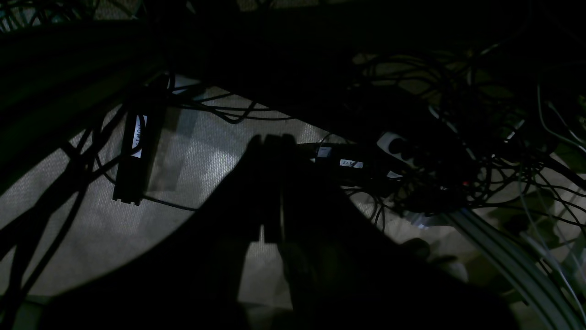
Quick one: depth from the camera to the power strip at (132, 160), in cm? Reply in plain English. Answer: Along the camera's viewing axis, the power strip at (132, 160) is 47.7 centimeters out.
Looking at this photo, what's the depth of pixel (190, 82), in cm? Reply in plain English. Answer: In this image, the depth of pixel (190, 82) is roughly 47.5 centimeters.
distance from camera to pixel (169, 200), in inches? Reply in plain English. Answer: In camera coordinates, pixel (169, 200) has a depth of 23.8 inches.
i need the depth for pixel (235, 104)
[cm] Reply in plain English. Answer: The distance between the lens and pixel (235, 104) is 54.9 centimeters.
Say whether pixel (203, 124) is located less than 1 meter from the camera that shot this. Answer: Yes.
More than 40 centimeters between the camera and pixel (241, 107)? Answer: Yes.
